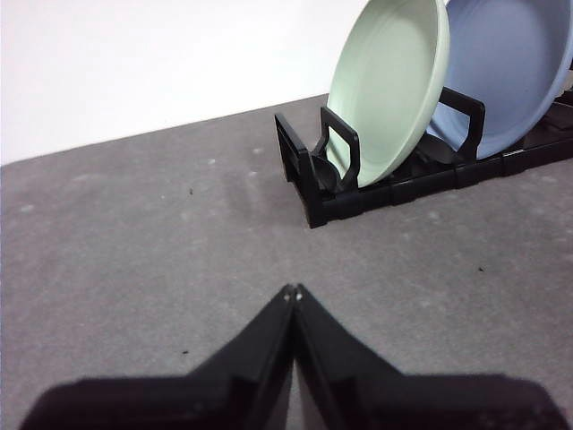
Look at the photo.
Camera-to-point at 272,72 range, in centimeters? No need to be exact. I'd say 70 centimeters.
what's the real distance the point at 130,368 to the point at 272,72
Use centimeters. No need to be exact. Estimated: 56 centimeters.
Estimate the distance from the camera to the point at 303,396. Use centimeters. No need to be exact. About 11 centimeters from the camera.
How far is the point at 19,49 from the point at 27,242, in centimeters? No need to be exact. roughly 35 centimeters
